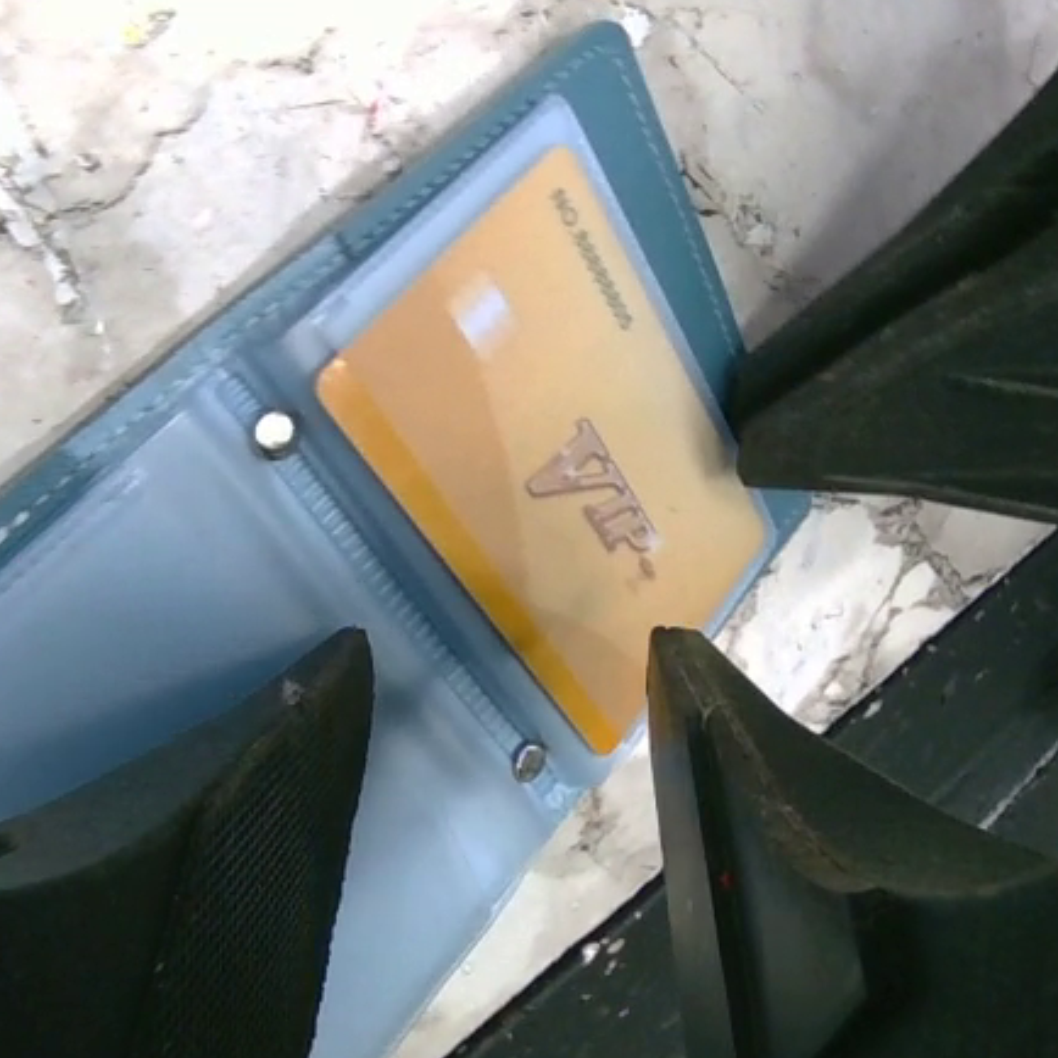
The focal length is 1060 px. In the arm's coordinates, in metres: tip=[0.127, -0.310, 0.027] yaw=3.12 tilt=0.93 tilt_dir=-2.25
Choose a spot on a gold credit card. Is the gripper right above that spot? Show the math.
Gold credit card: at (515, 405)
Going straight down, the gripper lands at: (447, 625)
Gap right in the picture ≈ 0.011 m
Gap up in the picture ≈ 0.032 m
Picture right, in the arm's axes = (cos(yaw), sin(yaw)) = (cos(3.12), sin(3.12)) = (-1.000, 0.022)
Picture up, in the arm's axes = (-sin(yaw), cos(yaw)) = (-0.022, -1.000)
Move = gap right × picture right + gap up × picture up = 0.011 × (-1.000, 0.022) + 0.032 × (-0.022, -1.000) = (-0.012, -0.032) m
Target = tip + move = (0.127, -0.310) + (-0.012, -0.032) = (0.115, -0.342) m
Length of the move = √((-0.012)² + (-0.032)²) = 0.034 m
Lined up (within 0.02 m)? 0.034 ≥ 0.02, so no
